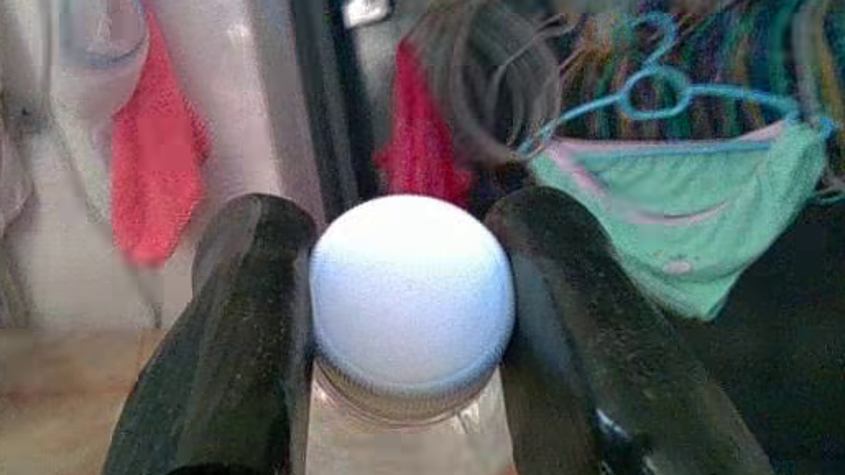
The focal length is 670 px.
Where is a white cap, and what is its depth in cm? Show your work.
Position in the image: (411, 278)
Opposite edges: (412, 196), (412, 415)
Apparent span = 415 - 196 = 219 px
Real span ~ 2.9 cm
Depth = focal length * real span / apparent span = 670 * 2.9 / 219 = 8.9 cm
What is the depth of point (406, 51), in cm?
67.7
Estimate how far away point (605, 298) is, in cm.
6.9
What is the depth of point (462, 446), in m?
0.11
